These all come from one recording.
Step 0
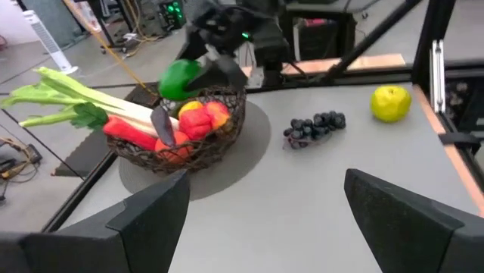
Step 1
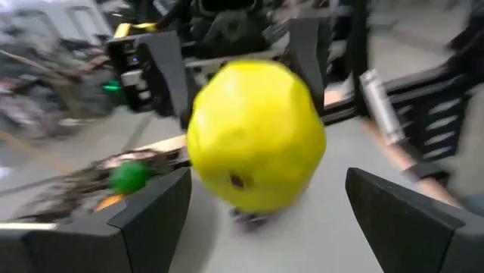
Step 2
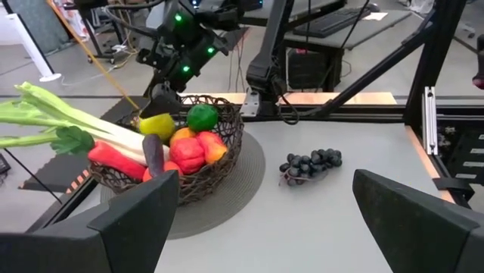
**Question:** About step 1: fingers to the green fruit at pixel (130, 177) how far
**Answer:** about 406 mm

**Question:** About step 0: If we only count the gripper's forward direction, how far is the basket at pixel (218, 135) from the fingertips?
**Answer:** about 324 mm

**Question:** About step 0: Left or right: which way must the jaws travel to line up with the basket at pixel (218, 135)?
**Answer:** left

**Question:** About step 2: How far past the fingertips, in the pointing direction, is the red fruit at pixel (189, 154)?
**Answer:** about 351 mm

